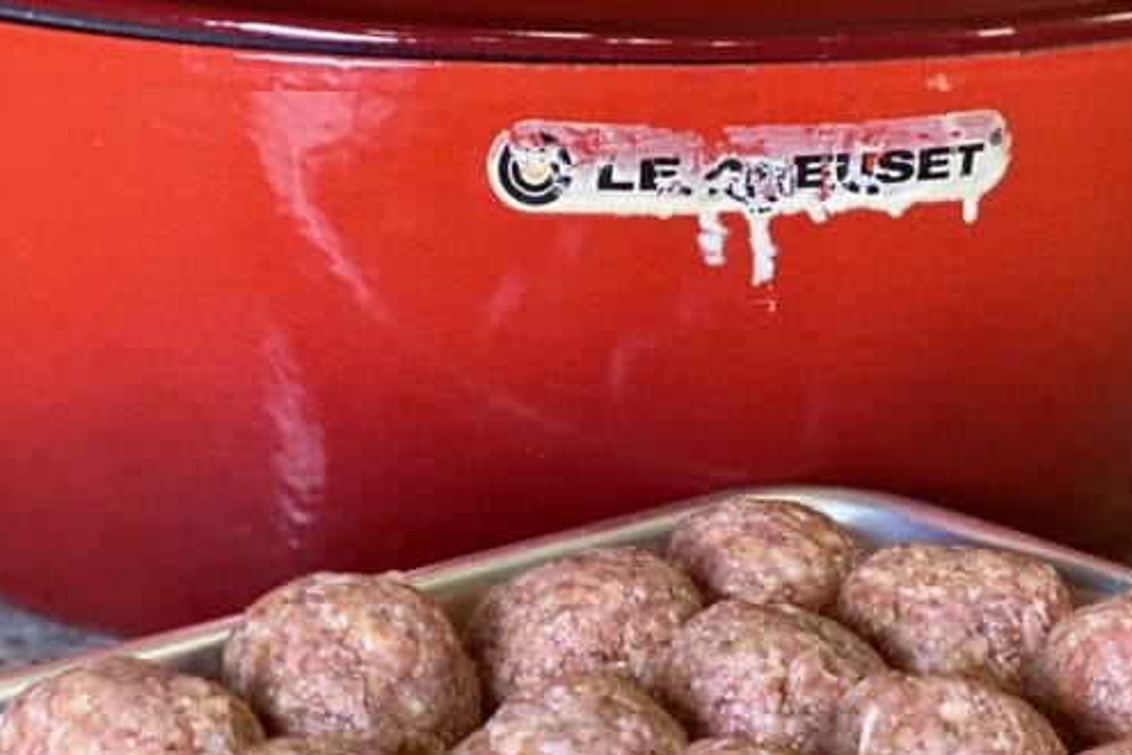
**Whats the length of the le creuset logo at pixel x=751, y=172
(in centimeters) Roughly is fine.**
The physical length of the le creuset logo at pixel x=751, y=172 comes to roughly 9 centimeters.

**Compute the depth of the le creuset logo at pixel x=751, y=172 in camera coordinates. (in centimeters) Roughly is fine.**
Relative to the camera, the le creuset logo at pixel x=751, y=172 sits at a depth of 82 centimeters.

